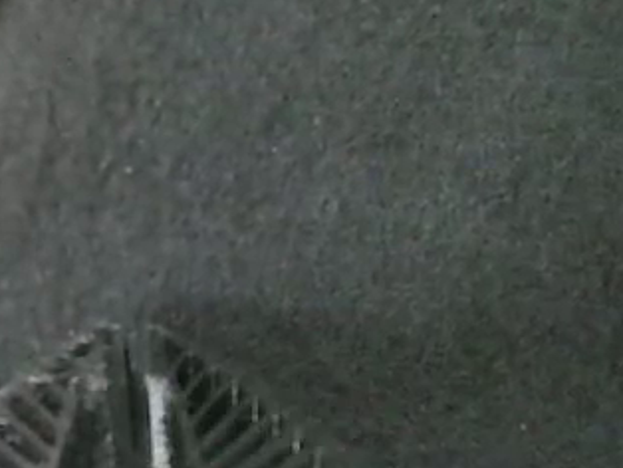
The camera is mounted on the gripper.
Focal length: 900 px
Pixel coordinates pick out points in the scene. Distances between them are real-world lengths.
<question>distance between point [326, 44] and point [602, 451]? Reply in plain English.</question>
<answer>The direct distance between point [326, 44] and point [602, 451] works out to 3.0 inches.</answer>
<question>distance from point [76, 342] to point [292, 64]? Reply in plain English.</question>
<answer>The vector from point [76, 342] to point [292, 64] has a length of 2.0 inches.</answer>
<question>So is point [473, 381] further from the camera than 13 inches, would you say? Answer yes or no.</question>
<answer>no</answer>
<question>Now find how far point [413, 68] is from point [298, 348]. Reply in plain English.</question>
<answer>The estimated distance from point [413, 68] to point [298, 348] is 1.8 inches.</answer>
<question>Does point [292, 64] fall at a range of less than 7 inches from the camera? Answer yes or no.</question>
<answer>yes</answer>
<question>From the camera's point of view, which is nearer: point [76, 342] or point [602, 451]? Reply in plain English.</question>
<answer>Of point [76, 342] and point [602, 451], the shallower in depth is point [76, 342].</answer>
